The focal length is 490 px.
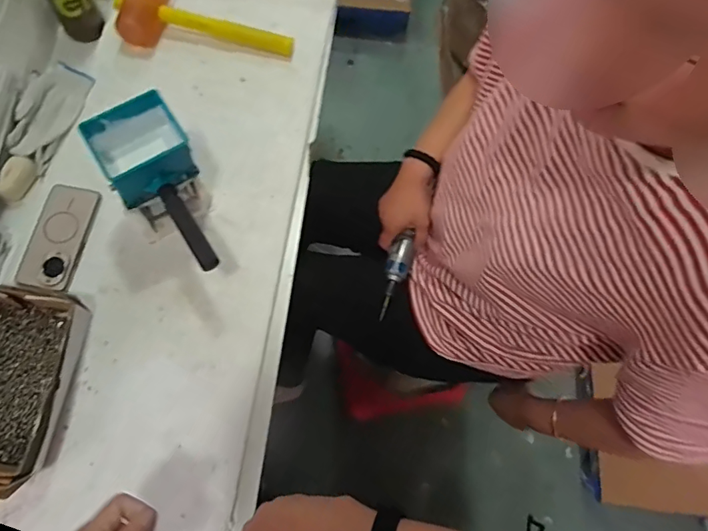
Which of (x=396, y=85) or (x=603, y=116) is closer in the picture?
(x=603, y=116)

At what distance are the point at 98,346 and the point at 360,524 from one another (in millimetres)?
448

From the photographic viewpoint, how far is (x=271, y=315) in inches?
28.24

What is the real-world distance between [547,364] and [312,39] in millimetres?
674

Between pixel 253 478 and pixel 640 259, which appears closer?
pixel 640 259

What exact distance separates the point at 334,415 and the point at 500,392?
29.53 inches

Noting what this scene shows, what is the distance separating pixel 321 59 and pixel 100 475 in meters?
0.752

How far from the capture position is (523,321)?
660mm

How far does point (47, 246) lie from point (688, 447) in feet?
2.839

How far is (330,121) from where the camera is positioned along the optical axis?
1.925 m

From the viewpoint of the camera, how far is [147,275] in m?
0.702

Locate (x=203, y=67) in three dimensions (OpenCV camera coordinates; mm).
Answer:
(-265, -350, 842)

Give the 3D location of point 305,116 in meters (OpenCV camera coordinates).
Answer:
(-0.084, -0.253, 0.827)

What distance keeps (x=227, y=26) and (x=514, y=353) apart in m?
0.731

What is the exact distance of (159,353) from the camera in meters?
0.680

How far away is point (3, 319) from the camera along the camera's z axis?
0.638 m

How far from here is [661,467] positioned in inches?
58.76

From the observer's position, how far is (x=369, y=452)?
5.010 feet

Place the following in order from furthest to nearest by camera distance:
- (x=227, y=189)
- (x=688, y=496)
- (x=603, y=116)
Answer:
1. (x=688, y=496)
2. (x=227, y=189)
3. (x=603, y=116)

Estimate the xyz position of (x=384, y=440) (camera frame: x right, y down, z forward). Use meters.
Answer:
(0.092, 0.543, 1.531)

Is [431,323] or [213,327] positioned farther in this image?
[431,323]

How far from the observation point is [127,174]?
0.580 m

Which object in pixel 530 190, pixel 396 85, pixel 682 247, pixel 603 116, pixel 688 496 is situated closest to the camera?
pixel 603 116
